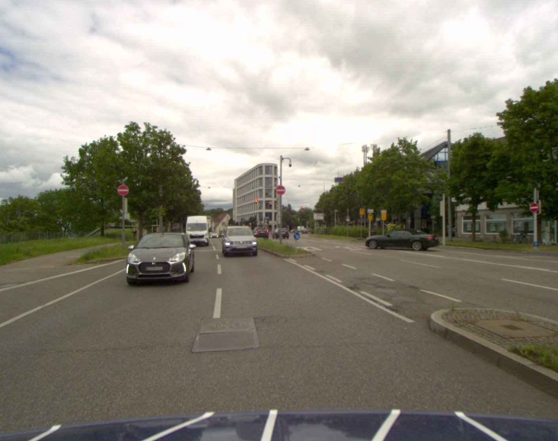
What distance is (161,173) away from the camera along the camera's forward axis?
79.9ft

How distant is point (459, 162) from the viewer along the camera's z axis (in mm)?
32614

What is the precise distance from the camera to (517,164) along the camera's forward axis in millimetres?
24895

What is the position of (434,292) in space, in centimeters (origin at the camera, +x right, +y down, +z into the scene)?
(416, 193, 967)

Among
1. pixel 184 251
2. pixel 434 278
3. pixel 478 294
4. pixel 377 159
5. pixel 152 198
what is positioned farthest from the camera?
pixel 377 159

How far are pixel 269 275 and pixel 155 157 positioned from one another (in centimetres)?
1781

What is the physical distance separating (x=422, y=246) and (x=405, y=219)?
40.3m

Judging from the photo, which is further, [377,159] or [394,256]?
[377,159]

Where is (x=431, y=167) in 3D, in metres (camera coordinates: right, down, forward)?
(20.31, -7.07, 48.70)

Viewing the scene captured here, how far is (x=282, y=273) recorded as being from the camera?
45.2ft

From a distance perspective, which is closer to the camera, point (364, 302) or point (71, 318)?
point (71, 318)

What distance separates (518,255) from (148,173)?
2570 centimetres

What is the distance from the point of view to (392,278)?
1204cm

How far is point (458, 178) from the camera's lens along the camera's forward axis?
34092 millimetres

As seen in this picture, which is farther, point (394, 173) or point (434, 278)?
point (394, 173)

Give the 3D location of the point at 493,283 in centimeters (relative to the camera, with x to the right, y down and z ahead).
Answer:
(661, 194, 1120)

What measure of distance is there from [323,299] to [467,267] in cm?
1032

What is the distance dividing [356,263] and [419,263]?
3.00 metres

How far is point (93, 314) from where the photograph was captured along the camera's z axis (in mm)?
7194

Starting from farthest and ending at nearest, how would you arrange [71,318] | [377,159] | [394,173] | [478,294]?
1. [377,159]
2. [394,173]
3. [478,294]
4. [71,318]

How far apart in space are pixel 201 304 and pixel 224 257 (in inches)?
461

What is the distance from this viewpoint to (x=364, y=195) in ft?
195

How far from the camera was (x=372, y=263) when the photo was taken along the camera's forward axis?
17409 mm
